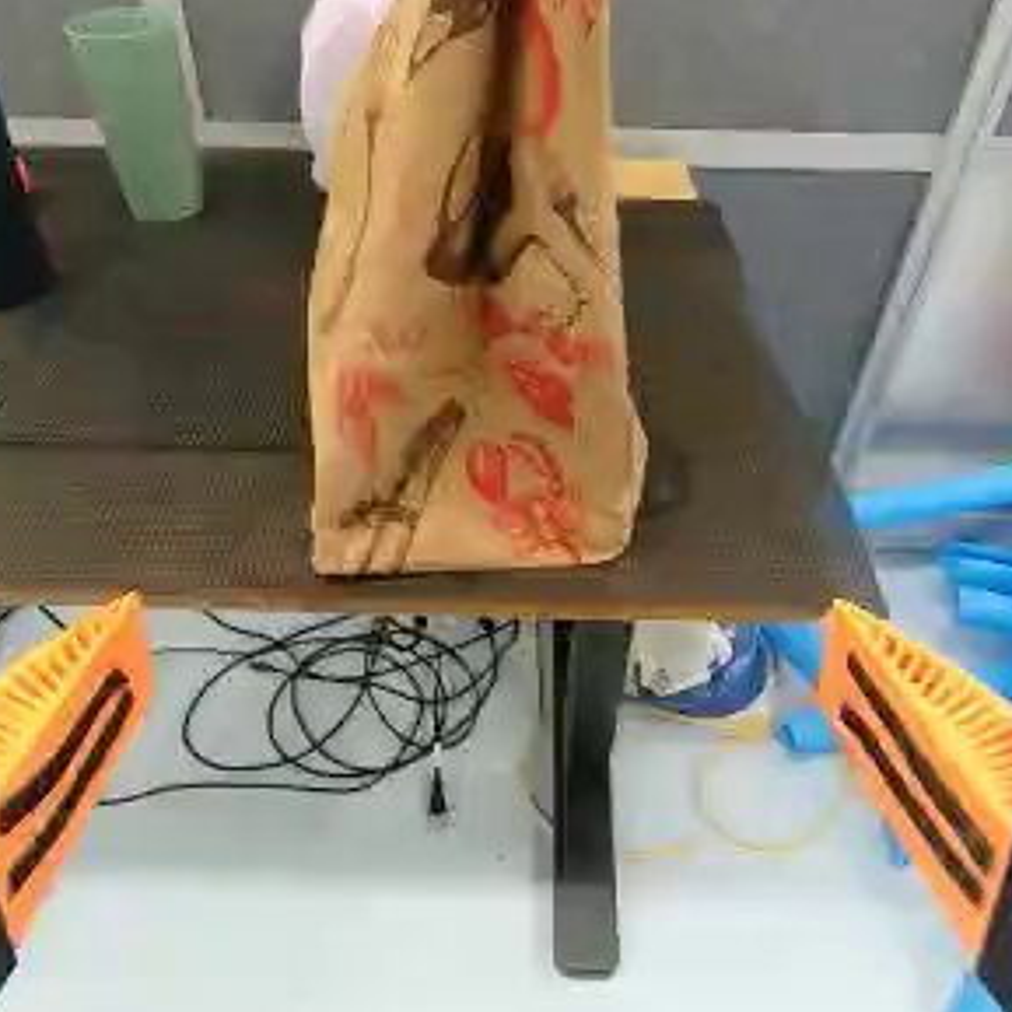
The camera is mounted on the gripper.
**Suppose the image were accidentally flipped left-to-right. On which side of centre would the green cup then be, right or left?
[a] right
[b] left**
a

**In a selfie-style mirrored version of this photo, is the green cup on the right side?
[a] no
[b] yes**
b

